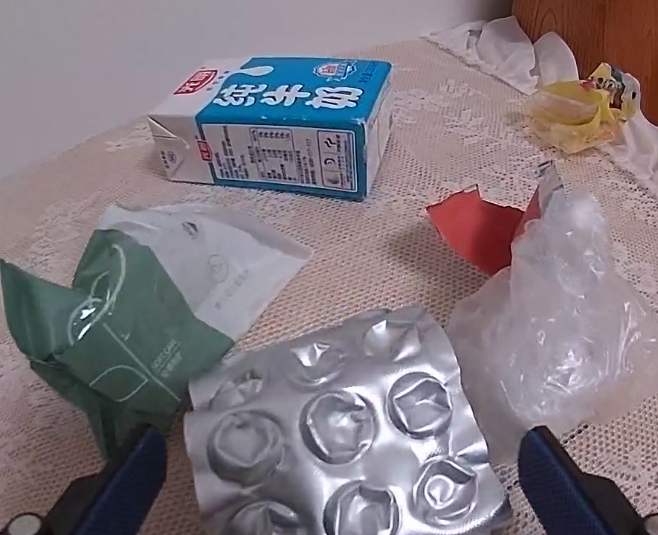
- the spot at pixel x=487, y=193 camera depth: 20.3 centimeters.
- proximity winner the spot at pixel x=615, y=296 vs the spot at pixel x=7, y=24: The spot at pixel x=615, y=296.
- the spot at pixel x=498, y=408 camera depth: 10.6 centimeters.
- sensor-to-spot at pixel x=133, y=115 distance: 28.0 centimeters.
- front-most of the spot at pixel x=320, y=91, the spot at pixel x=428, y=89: The spot at pixel x=320, y=91.
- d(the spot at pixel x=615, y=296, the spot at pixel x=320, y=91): 14.3 centimeters.
